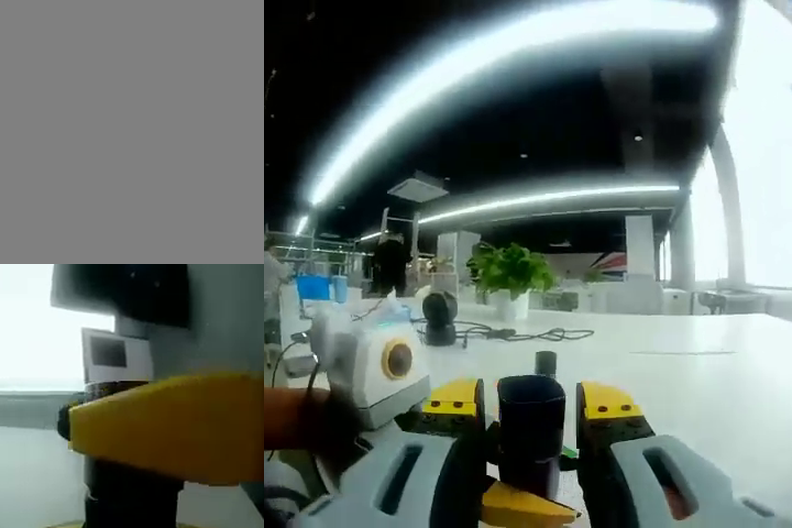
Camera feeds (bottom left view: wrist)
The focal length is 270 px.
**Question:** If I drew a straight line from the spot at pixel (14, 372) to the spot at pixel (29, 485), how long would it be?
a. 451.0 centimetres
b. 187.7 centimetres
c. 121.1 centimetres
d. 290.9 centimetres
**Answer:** c

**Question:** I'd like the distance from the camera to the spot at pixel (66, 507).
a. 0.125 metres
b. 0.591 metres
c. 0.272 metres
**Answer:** c

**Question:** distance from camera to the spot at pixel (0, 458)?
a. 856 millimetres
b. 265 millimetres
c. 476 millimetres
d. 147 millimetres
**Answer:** c

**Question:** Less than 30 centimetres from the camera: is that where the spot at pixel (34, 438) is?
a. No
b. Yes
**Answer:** a

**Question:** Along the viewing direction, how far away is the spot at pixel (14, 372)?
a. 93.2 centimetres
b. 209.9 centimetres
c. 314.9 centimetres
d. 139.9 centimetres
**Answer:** d

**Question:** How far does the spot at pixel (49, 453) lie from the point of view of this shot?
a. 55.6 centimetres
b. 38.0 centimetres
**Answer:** a

